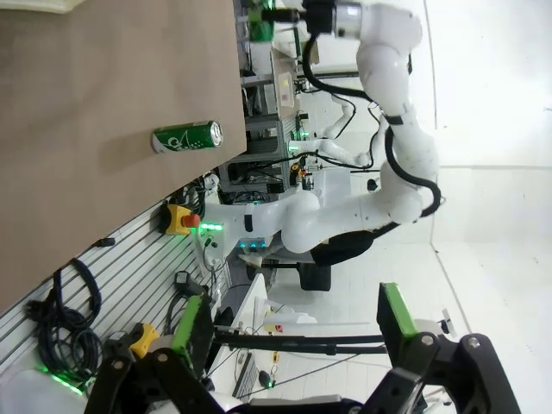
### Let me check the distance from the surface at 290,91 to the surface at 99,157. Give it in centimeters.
That's roughly 263.8 centimeters.

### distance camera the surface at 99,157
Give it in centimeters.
It's 42.6 centimeters away.

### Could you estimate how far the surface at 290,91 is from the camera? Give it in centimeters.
281.1 centimeters, roughly.

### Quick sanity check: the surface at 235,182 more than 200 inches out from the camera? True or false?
False.

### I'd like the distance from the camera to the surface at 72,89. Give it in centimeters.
I'd estimate 35.4 centimeters.

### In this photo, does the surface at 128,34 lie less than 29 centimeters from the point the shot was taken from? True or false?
False.

